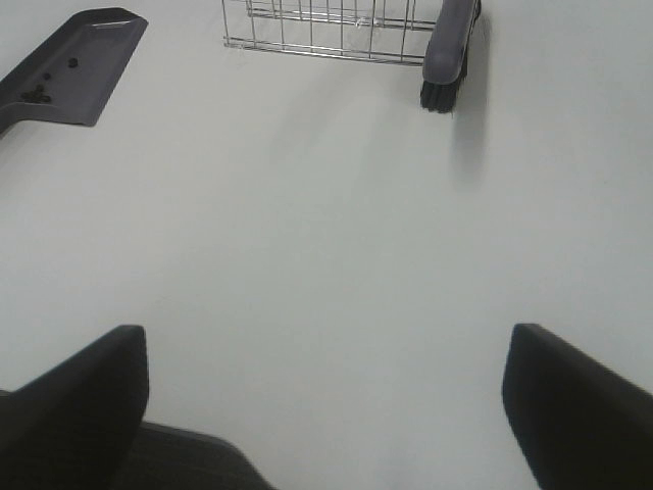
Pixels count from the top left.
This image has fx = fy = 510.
Tell me if the tool tip is pointed at the brush at x=449, y=57 with no more than 1.8in of miss.
[1] Yes
[2] No
Answer: [2] No
How far in front of the tool tip does the brush at x=449, y=57 sit along the gripper's axis, ignoring sideways offset?
[1] 10.9in
[2] 16.6in
Answer: [1] 10.9in
